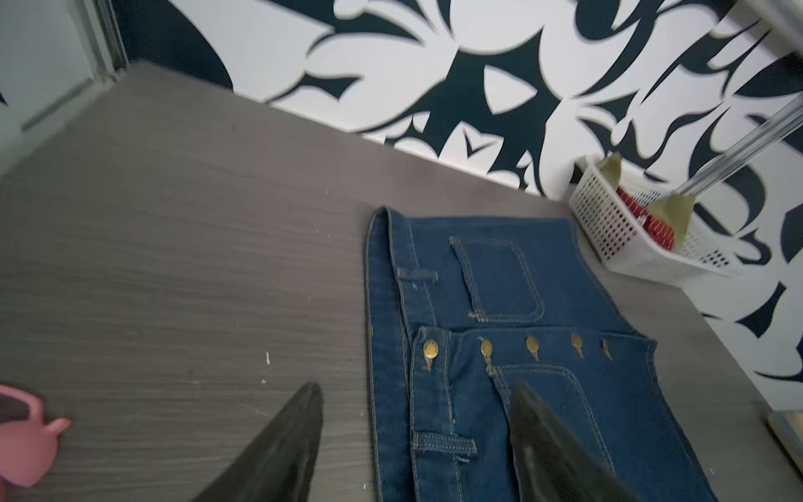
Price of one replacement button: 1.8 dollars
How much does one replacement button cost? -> One replacement button costs 1.8 dollars.
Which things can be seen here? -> Folded denim garment, white basket, pink object with a handle, wood-look surface, patterned backdrop
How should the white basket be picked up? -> Grip its rim and keep it level
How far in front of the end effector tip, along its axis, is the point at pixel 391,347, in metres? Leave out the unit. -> 0.154
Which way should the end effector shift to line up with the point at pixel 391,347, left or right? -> left
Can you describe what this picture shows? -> A folded blue denim garment with brass-coloured buttons lies on a grey-brown wood-look surface, with a white basket and a bold black-and-white patterned backdrop behind it and a pink object at the left edge.
